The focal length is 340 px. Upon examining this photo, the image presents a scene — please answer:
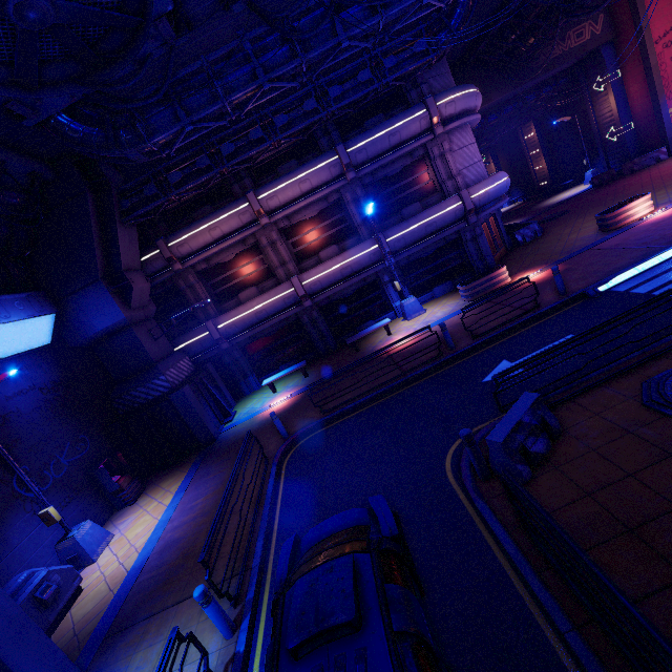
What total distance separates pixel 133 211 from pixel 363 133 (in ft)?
36.7

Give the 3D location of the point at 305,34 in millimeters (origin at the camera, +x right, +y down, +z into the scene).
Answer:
(-815, -7946, 8844)

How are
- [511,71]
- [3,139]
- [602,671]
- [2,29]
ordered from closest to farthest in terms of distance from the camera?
[602,671], [2,29], [3,139], [511,71]

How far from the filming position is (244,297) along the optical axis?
18.5 m

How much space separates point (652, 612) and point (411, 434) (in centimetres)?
556

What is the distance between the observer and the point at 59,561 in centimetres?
1050

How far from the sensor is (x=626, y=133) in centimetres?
2584

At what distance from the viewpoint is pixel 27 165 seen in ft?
37.5

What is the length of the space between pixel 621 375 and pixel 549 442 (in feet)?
8.30

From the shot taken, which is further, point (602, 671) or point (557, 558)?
point (557, 558)

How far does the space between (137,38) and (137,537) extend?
13846mm

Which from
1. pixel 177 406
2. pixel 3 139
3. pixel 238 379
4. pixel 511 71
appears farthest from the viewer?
pixel 511 71

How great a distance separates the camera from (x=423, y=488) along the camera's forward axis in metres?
7.10

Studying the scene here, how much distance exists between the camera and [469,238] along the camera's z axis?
18438 mm

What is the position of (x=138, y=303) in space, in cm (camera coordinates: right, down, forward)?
(-897, -145, 1523)

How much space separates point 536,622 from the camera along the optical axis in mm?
4242

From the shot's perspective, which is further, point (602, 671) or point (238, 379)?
point (238, 379)

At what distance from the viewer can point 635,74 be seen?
24062mm

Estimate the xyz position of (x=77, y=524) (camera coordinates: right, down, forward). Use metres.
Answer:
(-8.89, 6.47, 11.54)

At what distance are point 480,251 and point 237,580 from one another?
60.6 ft

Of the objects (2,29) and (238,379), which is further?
(238,379)

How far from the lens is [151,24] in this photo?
785 centimetres

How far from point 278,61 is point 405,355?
1053 cm
